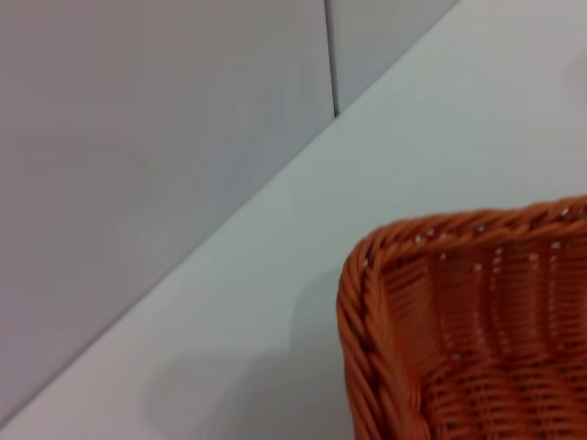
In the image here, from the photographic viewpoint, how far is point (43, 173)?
22.9 centimetres

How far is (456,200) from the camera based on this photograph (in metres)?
0.352

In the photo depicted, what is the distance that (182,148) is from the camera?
28.3 cm

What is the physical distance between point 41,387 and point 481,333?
0.239 meters

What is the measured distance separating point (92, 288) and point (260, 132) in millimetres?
127

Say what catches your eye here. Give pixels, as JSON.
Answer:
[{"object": "orange basket", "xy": [358, 302]}]

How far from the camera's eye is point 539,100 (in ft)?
1.284

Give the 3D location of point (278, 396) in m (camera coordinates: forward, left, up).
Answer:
(0.297, 0.005, -0.092)

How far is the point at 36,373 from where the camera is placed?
11.92 inches

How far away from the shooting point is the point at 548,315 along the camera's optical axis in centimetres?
27.9

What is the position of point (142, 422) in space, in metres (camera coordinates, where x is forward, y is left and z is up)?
(0.301, 0.077, -0.107)

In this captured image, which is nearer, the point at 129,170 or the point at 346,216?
the point at 129,170

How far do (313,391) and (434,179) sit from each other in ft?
0.519

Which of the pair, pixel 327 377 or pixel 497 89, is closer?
pixel 327 377

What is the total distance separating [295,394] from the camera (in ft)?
0.973

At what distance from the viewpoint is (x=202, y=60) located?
25.8 cm

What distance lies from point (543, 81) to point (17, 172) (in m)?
0.349
